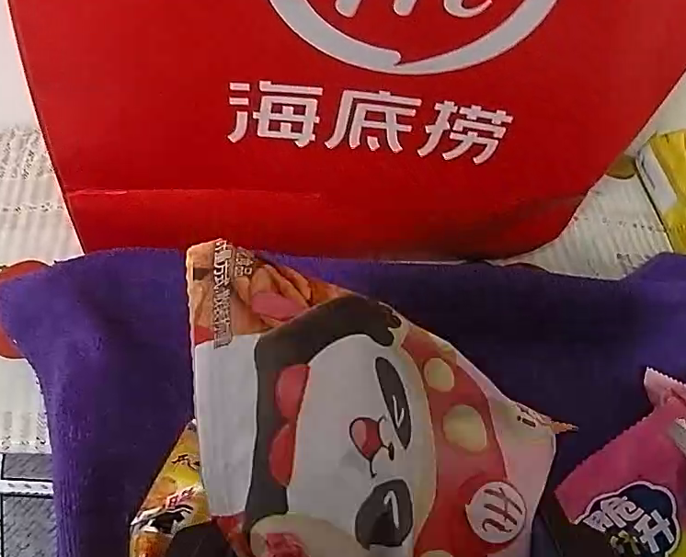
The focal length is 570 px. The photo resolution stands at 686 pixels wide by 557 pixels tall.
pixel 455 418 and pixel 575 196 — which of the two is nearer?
pixel 455 418

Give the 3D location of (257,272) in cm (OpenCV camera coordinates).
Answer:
(-1.5, -0.1, 9.8)

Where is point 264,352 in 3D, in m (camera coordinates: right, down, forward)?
(-0.013, 0.012, 0.089)

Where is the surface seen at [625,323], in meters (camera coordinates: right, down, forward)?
(0.132, 0.019, 0.242)

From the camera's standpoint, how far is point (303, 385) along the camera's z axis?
3.43 inches

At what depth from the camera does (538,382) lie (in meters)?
0.229

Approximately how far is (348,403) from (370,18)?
11.2 cm

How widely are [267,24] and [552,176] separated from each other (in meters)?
0.128

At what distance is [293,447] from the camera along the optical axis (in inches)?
3.29

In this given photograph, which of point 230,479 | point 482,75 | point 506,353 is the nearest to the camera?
point 230,479

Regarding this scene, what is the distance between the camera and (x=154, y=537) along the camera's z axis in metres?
0.116

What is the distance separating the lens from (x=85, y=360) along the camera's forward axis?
0.177 metres

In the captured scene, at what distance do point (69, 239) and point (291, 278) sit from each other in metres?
0.191

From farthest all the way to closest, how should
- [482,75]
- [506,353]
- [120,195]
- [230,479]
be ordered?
1. [506,353]
2. [120,195]
3. [482,75]
4. [230,479]

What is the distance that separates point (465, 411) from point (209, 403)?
46 mm

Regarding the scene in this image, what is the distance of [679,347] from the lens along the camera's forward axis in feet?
0.805

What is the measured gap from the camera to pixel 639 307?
0.795 ft

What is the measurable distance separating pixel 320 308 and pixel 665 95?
168mm

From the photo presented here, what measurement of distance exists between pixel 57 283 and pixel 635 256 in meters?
0.303

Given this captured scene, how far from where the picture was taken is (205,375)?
89 millimetres

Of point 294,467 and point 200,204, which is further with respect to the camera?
point 200,204

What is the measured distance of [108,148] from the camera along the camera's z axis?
0.183 m

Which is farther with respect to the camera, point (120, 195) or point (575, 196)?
point (575, 196)
